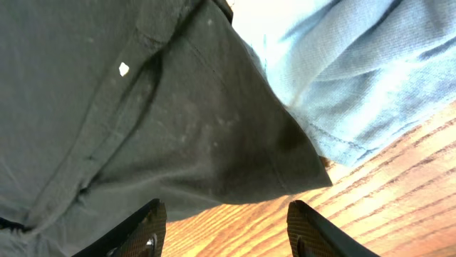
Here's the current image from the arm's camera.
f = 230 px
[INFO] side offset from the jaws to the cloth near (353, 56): right 4.9 cm
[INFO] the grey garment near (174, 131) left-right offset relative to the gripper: left 3.3 cm
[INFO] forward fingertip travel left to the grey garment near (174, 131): 6.2 cm
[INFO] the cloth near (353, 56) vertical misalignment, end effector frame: up 5.9 cm
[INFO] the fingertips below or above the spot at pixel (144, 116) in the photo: below
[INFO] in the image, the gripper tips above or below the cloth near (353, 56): below
